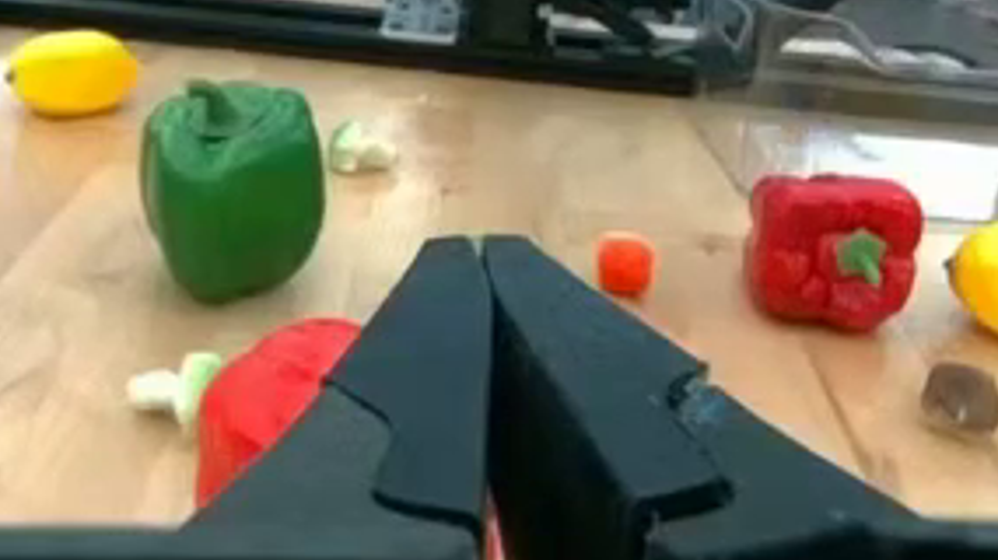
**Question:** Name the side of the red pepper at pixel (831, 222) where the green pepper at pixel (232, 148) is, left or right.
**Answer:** Left.

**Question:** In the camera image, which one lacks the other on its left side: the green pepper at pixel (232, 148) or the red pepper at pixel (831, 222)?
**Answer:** The green pepper.

